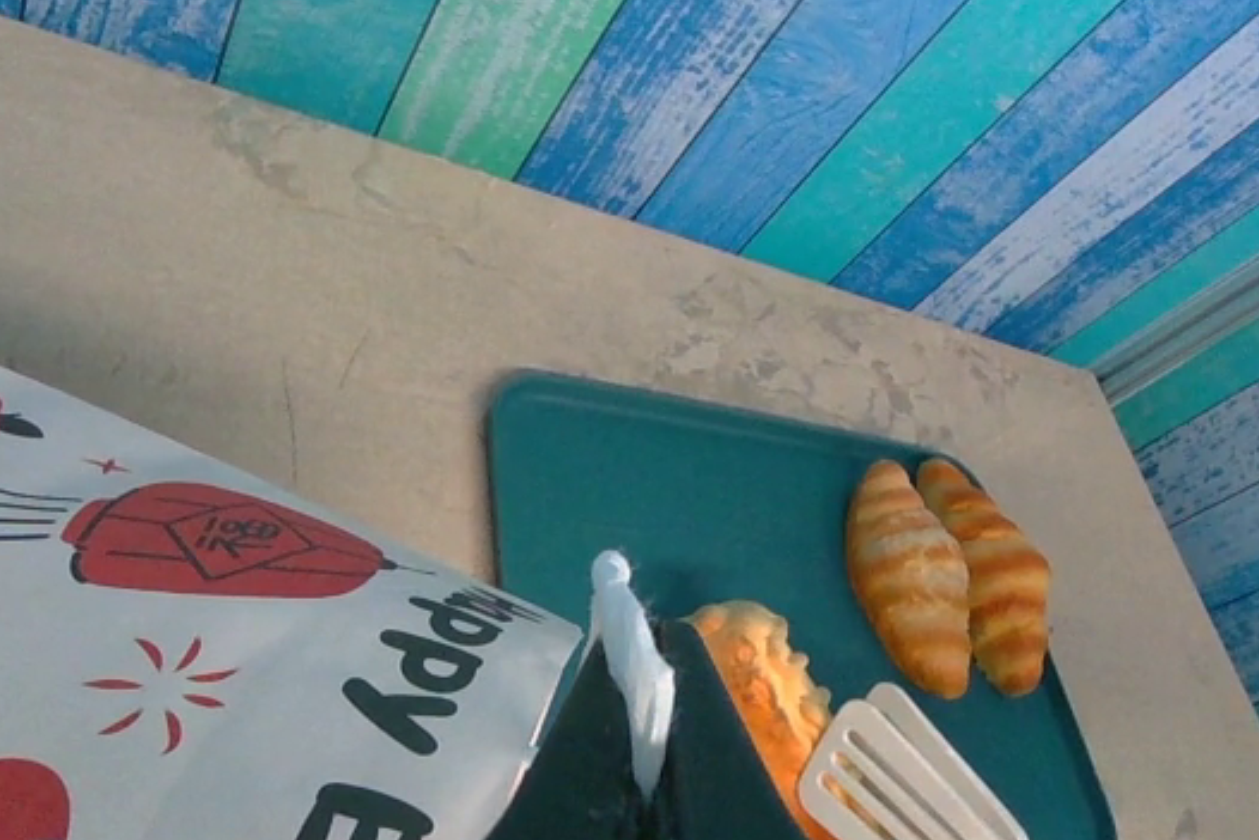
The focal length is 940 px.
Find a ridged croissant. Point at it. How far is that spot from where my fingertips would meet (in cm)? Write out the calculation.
Where the fingertips would meet: pixel (647, 674), depth ≈ 9.5 cm
Ridged croissant: pixel (905, 558), depth ≈ 52.3 cm
Forward = object depth − fingertip depth = 52.3 − 9.5 = 42.8 cm
Right of the fingertips ≈ 14.8 cm
Down from the fingertips ≈ 8.4 cm
Straight-line distance = √(forward² + right² + down²) = √(42.8² + 14.8² + 8.4²) = 46.1 cm
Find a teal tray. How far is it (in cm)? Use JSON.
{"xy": [724, 503], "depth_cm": 53.0}
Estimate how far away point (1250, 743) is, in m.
0.687
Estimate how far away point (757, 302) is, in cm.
66.6
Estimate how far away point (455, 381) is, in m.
0.483
